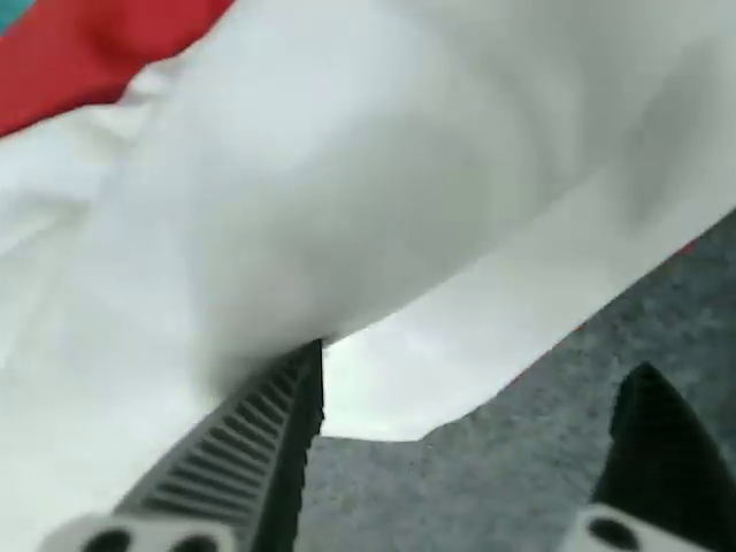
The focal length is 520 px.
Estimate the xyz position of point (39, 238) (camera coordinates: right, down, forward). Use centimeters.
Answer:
(-8.9, -0.9, 14.8)

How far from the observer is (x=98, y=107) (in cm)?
13.7

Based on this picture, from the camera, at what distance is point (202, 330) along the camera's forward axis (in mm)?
145

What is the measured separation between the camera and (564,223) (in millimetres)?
143

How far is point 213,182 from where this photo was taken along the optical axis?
13.2 cm

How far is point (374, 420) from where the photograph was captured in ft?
0.559

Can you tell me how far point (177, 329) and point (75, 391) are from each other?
1.55 inches

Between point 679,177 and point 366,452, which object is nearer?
point 679,177

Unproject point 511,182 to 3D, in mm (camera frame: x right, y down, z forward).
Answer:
(40, -23, 137)

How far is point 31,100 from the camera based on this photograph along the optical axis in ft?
0.452

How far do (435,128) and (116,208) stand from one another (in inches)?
3.29

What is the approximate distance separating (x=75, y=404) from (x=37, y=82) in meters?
0.091

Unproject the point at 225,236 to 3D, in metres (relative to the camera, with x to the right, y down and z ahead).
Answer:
(-0.034, -0.009, 0.135)

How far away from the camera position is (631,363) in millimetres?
179

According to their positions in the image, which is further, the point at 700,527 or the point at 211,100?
the point at 211,100

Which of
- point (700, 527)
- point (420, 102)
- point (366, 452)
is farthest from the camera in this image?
point (366, 452)

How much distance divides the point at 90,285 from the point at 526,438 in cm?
15.2

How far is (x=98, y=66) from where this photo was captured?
0.442 feet

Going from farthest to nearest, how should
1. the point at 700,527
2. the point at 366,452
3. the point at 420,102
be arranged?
the point at 366,452 > the point at 420,102 > the point at 700,527

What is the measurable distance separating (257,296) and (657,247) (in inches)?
4.21

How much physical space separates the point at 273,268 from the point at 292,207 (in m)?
0.017

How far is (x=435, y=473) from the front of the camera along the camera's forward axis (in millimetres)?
197
